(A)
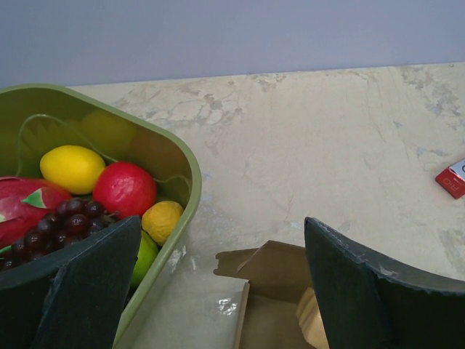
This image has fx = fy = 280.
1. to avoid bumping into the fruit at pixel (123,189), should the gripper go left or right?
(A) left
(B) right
B
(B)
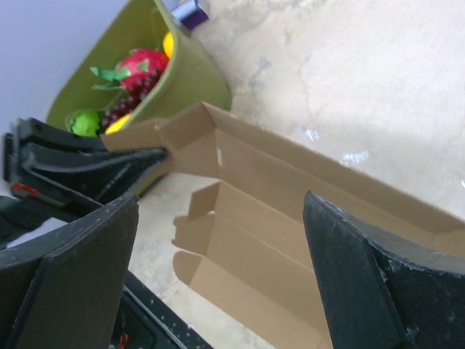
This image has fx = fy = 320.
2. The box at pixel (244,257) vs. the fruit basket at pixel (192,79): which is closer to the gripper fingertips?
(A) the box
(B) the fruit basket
A
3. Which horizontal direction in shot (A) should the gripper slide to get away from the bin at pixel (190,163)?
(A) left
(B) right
B
